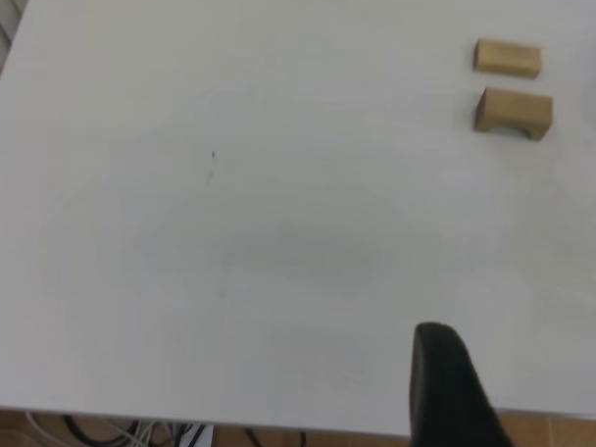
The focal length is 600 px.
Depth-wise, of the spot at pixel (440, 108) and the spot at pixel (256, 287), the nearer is the spot at pixel (256, 287).
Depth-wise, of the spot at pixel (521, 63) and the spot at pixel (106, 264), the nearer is the spot at pixel (106, 264).
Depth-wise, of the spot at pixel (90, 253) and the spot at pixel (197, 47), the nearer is the spot at pixel (90, 253).
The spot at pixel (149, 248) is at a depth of twenty-one inches.
